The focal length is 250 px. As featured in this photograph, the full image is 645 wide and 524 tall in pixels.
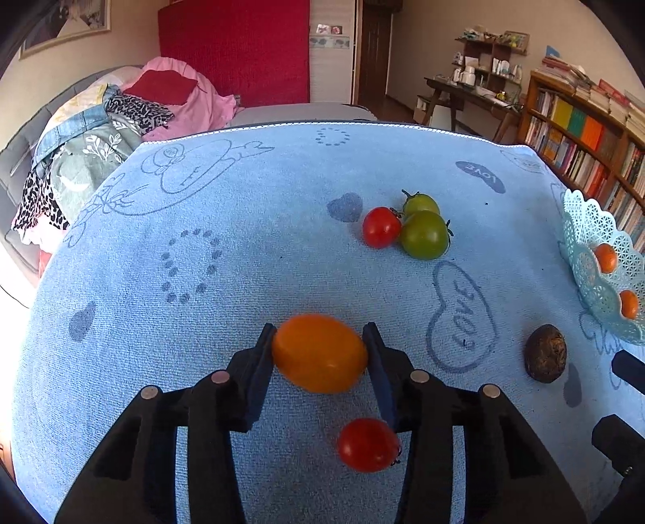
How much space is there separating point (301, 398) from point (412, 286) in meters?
0.097

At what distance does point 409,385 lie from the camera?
72 millimetres

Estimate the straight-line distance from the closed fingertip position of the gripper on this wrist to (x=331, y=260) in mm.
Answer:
51

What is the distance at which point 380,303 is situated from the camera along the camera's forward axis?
145 millimetres

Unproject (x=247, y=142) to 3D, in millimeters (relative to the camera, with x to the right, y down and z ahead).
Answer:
(-93, -158, 281)

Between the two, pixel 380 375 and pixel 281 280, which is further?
pixel 281 280

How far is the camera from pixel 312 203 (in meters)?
0.200

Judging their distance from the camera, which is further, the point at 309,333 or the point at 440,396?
the point at 309,333

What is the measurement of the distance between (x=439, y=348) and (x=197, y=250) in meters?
0.172

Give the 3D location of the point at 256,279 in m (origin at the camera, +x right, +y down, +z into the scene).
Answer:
(-0.039, 0.008, 0.150)

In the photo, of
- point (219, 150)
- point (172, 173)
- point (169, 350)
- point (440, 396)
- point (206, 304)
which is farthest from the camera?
point (219, 150)

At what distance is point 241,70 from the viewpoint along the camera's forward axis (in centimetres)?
199.2

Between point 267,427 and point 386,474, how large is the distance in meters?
0.062

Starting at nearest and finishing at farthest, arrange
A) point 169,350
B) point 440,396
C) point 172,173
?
1. point 440,396
2. point 169,350
3. point 172,173

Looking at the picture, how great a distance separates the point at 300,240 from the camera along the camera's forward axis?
17.3 cm

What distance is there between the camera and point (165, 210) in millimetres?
191

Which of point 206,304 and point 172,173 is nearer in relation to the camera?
point 206,304

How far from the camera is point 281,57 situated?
6.410ft

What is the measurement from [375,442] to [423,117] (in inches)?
118.76

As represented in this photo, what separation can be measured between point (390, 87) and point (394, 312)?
5.457 meters

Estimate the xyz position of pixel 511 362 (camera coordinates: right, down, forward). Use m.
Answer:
(0.124, 0.063, 0.116)

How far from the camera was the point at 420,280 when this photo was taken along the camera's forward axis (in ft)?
0.515

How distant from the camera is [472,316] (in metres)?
0.140

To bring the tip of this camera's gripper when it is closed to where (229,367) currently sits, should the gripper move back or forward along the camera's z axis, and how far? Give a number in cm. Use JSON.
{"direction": "back", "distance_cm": 4.6}

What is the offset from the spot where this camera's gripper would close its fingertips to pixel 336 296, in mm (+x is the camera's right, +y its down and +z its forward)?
(10, -17, 17)

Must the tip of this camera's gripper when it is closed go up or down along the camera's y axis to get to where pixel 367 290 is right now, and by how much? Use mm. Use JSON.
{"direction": "up", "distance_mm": 20}

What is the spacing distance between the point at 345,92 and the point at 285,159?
3.169 meters
